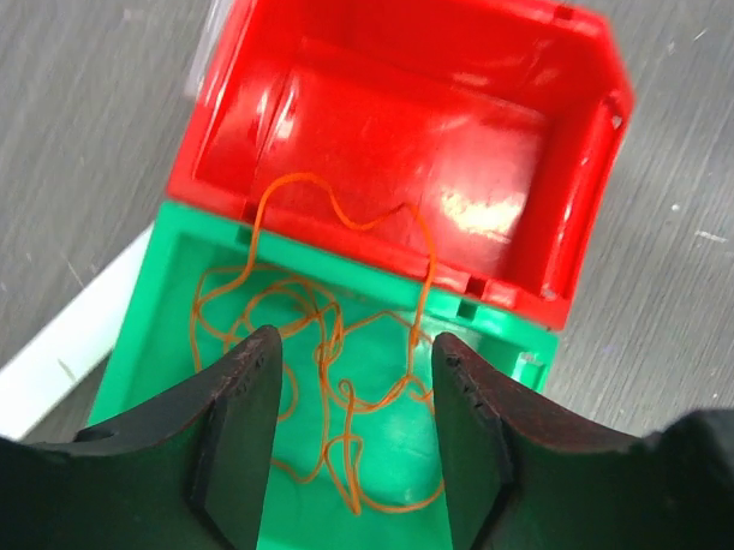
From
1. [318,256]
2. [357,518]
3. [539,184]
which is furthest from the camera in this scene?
[539,184]

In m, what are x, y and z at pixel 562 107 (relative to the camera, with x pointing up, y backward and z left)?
(0.085, -0.262, -0.099)

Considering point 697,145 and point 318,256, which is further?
point 697,145

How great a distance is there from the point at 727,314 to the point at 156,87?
33.1cm

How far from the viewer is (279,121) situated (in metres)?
0.274

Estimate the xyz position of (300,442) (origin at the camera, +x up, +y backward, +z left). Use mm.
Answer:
(-88, -271, 35)

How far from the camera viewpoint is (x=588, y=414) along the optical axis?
0.278 m

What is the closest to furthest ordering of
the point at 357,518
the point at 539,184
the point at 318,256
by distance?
the point at 318,256 → the point at 357,518 → the point at 539,184

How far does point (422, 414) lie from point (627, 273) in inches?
5.28

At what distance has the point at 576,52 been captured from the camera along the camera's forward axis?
0.214 meters

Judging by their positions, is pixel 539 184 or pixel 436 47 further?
pixel 539 184

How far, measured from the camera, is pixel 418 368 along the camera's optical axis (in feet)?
0.898

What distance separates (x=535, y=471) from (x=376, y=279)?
0.465 feet

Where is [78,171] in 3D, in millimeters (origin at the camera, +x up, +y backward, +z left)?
(55, -274, 154)

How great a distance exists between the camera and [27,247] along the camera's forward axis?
273 millimetres

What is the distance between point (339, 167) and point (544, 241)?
0.364 feet

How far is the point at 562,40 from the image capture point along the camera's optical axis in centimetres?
20.9

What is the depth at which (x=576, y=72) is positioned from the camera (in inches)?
8.98

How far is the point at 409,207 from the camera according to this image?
27.4 centimetres

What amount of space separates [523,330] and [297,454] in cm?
13.6

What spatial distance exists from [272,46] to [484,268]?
0.496ft

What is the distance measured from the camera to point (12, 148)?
0.897 ft

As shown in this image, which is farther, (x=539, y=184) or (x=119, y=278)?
(x=539, y=184)
